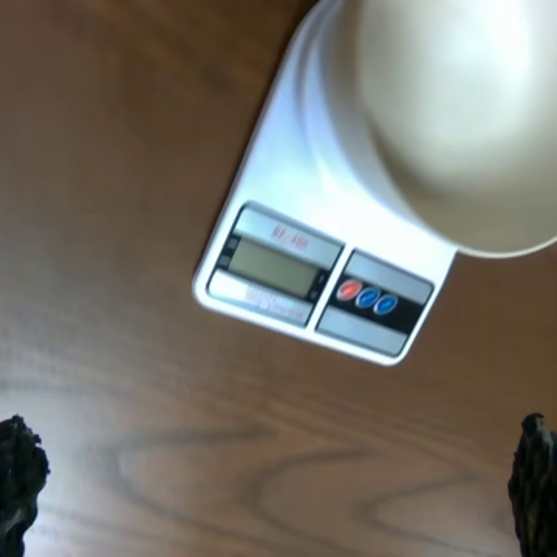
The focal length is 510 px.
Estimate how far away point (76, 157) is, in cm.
25.5
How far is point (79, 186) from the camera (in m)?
0.26
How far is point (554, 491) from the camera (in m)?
0.09
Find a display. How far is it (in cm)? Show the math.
Position in the image: (269, 268)
Edges: (234, 253), (311, 283)
Apparent size = √((311 − 234)² + (283 − 253)²) = 83 px
Actual size ≈ 4.9 cm
Distance = focal length × actual size ÷ apparent size = 510 × 4.9 ÷ 83 = 30.1 cm
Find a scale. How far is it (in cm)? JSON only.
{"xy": [325, 268], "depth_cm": 29.7}
